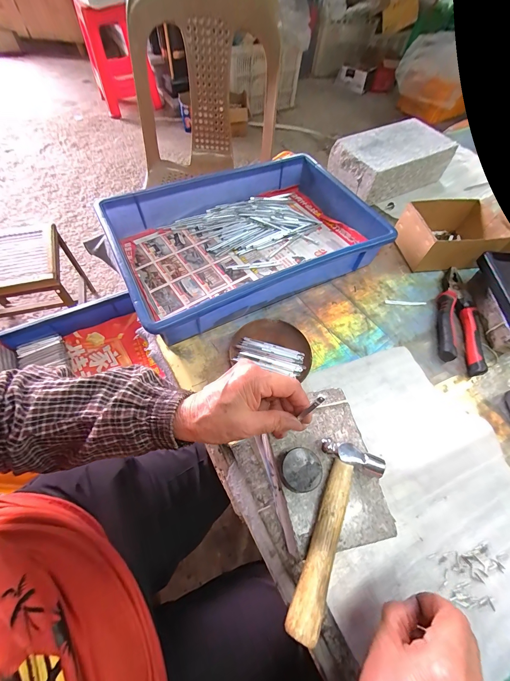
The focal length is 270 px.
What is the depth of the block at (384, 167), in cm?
63.0
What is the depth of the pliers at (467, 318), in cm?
45.4
